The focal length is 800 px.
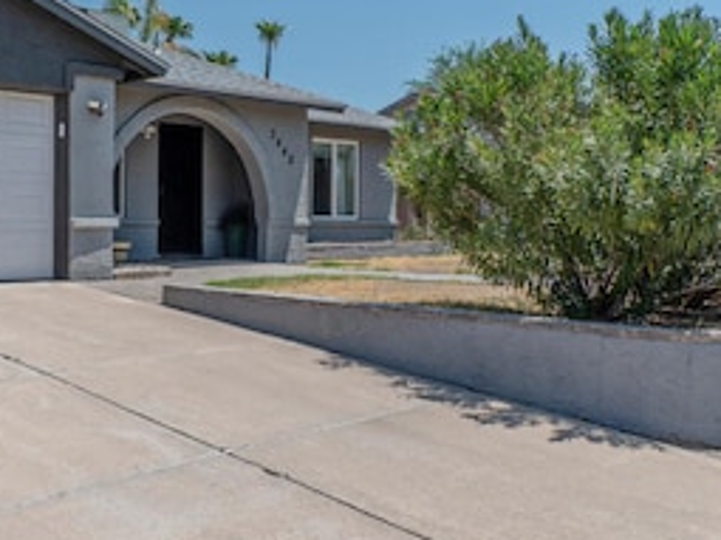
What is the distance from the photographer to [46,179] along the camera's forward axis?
32.9 ft

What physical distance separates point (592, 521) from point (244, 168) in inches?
463

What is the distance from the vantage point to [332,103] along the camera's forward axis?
16320 mm

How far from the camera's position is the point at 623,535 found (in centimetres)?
446

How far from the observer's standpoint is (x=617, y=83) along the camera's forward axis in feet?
24.3

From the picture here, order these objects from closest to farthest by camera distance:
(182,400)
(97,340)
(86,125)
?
(182,400) → (97,340) → (86,125)

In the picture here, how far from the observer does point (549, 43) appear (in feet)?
25.2

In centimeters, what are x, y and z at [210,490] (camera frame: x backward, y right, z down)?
(-421, -80, 116)

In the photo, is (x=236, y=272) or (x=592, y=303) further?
(x=236, y=272)

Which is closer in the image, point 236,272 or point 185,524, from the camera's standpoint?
point 185,524

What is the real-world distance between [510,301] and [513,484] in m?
4.01

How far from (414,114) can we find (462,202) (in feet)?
3.41

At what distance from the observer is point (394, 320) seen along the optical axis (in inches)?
289

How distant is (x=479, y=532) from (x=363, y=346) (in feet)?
11.1

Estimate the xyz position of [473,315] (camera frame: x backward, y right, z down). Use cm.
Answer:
(-711, 86, 36)

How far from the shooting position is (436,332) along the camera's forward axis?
7141 millimetres

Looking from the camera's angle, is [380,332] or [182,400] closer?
[182,400]

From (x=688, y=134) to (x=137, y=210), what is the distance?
32.4 ft

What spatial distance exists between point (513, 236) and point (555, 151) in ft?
2.79

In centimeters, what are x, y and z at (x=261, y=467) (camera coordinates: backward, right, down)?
(-463, -59, 112)

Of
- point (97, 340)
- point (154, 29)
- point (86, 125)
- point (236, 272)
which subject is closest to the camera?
point (97, 340)

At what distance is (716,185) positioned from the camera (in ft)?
20.7

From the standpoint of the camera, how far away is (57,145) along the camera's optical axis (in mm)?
10108
